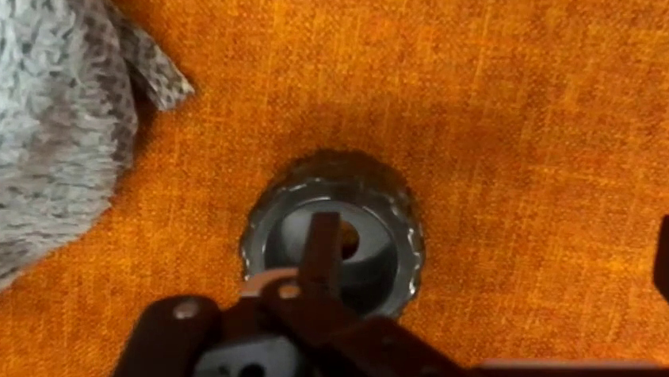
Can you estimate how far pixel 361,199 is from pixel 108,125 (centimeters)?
About 8.0 cm, straight-line.
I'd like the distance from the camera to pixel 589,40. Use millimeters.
I'd estimate 188 mm.
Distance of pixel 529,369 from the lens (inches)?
Pixel 529,369 sits about 3.8 in away.
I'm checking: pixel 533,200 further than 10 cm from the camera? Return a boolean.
true
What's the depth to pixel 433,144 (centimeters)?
I'd estimate 20.3 cm.
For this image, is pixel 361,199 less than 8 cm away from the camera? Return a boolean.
false
